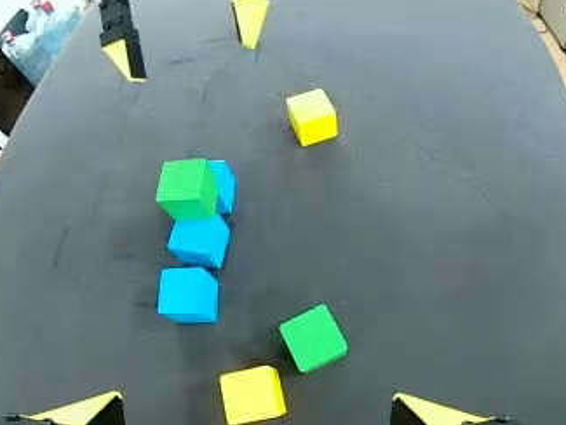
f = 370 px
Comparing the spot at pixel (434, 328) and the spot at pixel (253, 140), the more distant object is the spot at pixel (253, 140).
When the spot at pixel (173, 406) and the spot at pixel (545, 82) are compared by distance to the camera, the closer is the spot at pixel (173, 406).
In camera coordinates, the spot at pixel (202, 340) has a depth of 0.232 metres.
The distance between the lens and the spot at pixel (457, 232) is 0.241 metres.
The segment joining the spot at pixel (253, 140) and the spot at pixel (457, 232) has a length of 0.178 metres.
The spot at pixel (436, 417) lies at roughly 0.080 metres from the camera.
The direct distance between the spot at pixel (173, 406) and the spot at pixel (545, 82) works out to 0.456 metres.
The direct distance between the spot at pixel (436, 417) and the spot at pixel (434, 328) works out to 0.145 metres.
